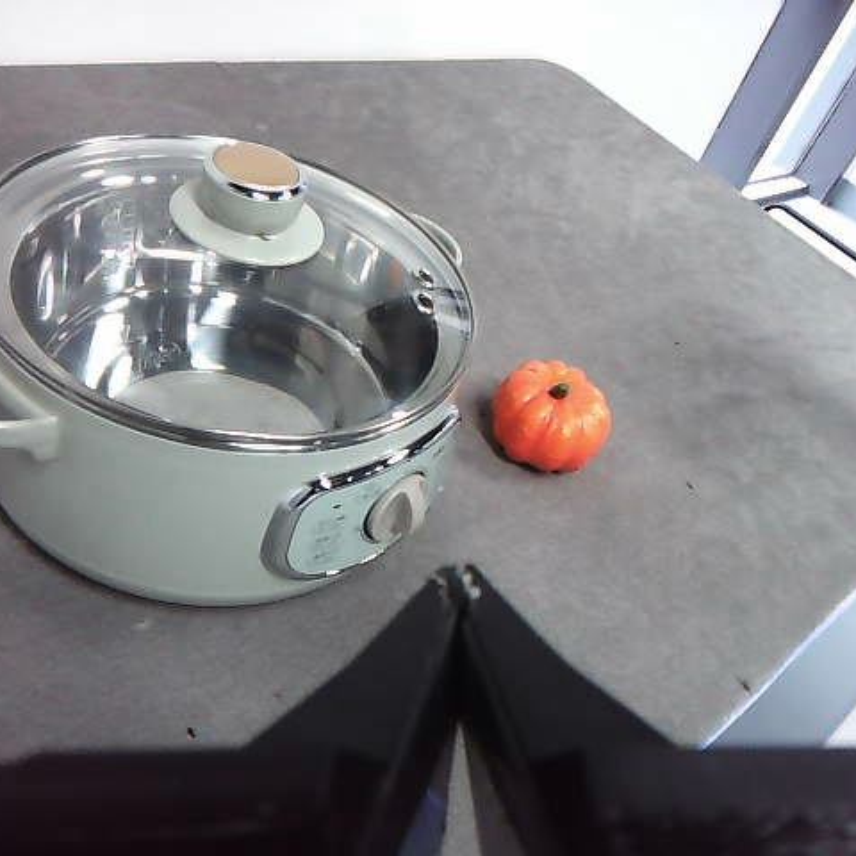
Centering the tool tip on the pumpkin calls for a sideways translation of 64 millimetres to the right.
Along the gripper's pointing direction, the pumpkin lies ahead of the fingertips by 402 millimetres.
